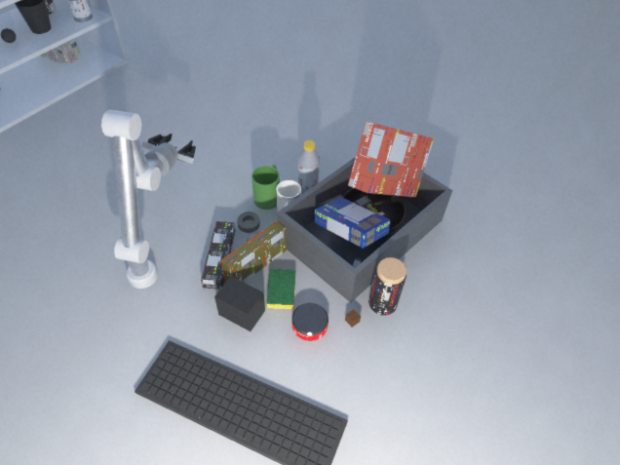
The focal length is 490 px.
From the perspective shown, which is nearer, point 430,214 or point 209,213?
point 430,214

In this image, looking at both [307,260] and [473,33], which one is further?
[473,33]

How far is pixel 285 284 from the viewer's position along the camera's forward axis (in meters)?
1.20

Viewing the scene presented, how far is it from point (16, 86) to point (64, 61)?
18.8 centimetres

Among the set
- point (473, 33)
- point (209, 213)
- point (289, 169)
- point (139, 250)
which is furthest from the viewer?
point (473, 33)

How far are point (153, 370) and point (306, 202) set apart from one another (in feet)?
1.79

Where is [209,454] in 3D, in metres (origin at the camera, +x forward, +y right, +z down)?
(0.972, -0.200, 0.440)

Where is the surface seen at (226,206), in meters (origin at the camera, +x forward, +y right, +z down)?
(1.388, -0.236, -0.074)

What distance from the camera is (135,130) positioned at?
1.00 meters

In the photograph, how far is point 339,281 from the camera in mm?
1179

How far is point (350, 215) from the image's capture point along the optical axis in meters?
1.19

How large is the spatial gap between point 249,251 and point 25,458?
0.61m

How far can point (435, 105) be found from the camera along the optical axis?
1705 millimetres

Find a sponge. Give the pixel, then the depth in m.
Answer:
(281, 289), 1.191 m

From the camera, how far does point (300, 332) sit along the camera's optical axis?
111.1 centimetres

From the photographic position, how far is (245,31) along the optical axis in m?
1.99

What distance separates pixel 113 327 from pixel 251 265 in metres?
0.35

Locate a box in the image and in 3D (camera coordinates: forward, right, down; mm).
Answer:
(255, 253), at (1188, -131, 52)

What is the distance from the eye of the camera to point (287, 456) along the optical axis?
96.1 cm
